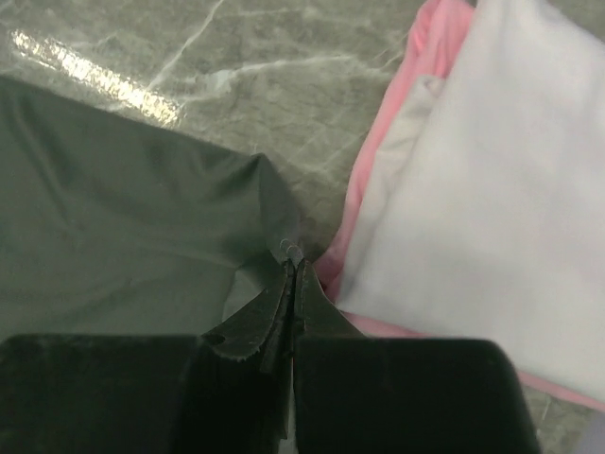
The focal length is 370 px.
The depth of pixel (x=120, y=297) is 22 centimetres.
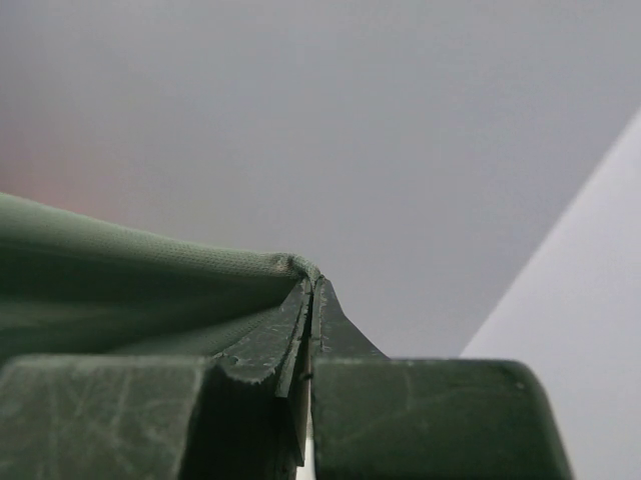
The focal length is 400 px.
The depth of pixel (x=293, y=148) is 73 centimetres.
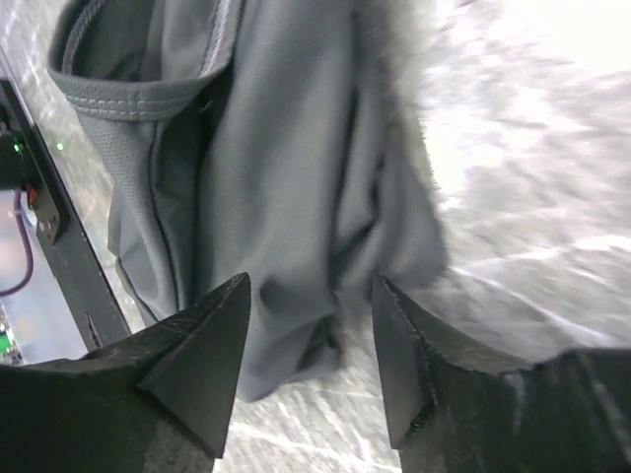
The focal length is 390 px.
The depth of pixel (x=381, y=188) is 14 centimetres.
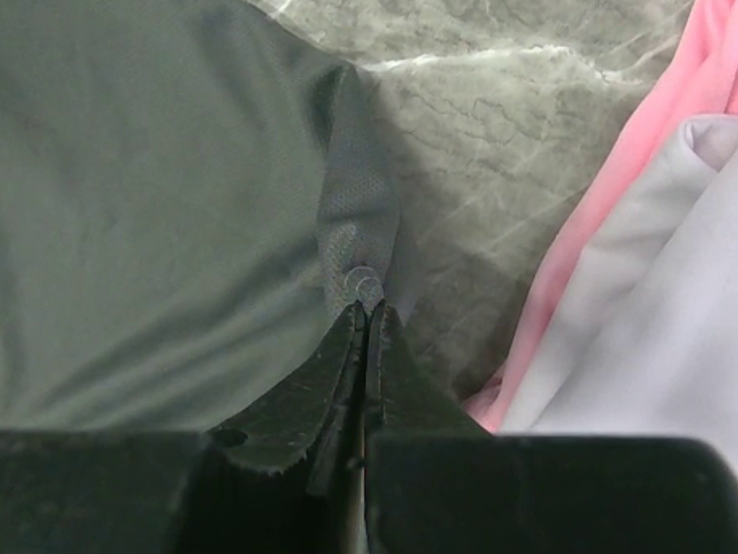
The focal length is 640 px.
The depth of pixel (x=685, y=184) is 16 centimetres.
